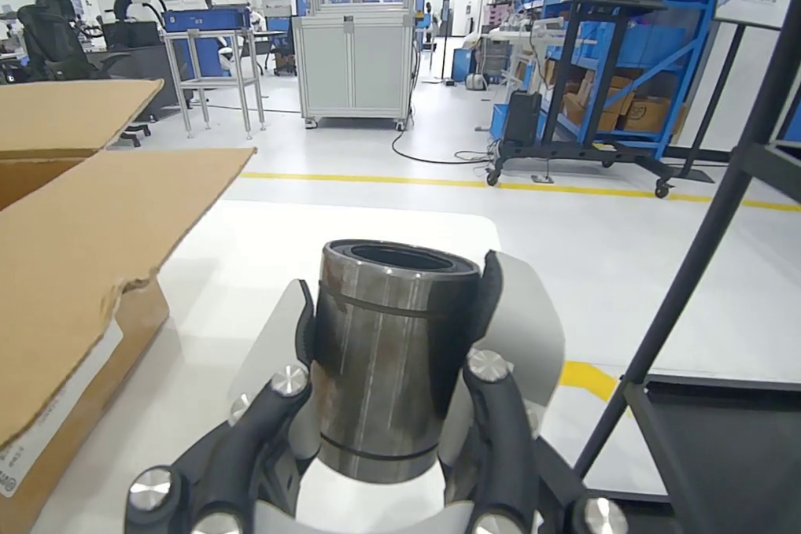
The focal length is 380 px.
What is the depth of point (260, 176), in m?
2.532
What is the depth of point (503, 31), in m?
2.447
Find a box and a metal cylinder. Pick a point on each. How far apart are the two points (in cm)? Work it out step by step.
Box: at (28, 245), depth ≈ 16.7 cm
Metal cylinder: at (392, 337), depth ≈ 9.6 cm
Difference in the image plane ≈ 16.3 cm
Depth difference = 16.7 - 9.6 = 7.1 cm
Straight-line distance = √(difference in the image plane² + depth difference²) = √(16.3² + 7.1²) = 17.8 cm
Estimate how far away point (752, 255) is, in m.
1.634
